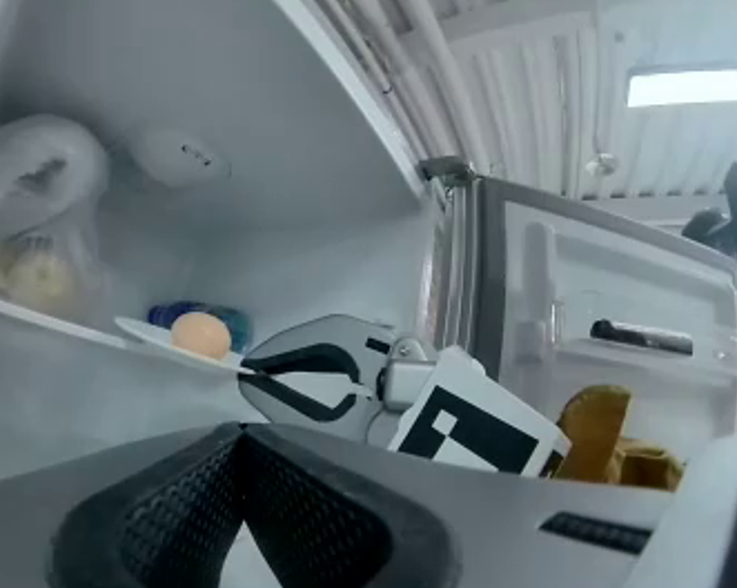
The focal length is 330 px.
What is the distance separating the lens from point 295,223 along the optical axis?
1.480 ft

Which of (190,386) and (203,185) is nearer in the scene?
(203,185)

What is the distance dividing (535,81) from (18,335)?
2.561 meters

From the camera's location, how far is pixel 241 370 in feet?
0.756

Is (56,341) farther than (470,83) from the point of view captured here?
No

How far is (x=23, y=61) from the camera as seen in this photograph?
0.453 feet

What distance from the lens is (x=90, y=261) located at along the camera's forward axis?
0.325 metres

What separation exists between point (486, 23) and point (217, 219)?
171.7cm

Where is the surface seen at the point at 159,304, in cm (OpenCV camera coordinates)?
(-34.9, 2.4, 49.4)

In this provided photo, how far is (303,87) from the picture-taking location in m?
0.229

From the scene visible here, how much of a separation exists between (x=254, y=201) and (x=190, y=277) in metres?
0.222

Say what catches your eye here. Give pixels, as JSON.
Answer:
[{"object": "plate", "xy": [152, 335]}]

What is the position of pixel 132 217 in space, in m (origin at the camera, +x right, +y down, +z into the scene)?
(-0.364, -0.120, 0.428)

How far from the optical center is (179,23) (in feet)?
0.520

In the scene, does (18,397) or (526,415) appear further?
(18,397)

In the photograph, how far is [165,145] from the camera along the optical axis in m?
0.277

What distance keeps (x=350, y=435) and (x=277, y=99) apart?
25.1 cm

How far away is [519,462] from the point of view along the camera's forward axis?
5.08 inches
